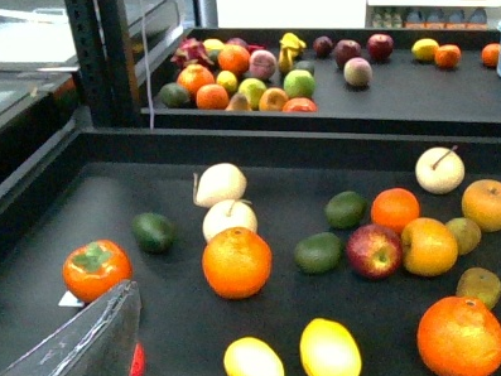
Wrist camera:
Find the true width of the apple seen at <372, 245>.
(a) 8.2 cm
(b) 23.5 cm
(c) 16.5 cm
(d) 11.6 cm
a
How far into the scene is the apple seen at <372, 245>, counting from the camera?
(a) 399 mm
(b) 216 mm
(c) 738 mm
c
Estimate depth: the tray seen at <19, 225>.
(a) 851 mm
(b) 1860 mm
a
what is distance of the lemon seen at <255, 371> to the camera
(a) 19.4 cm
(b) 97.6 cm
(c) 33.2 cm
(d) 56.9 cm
d
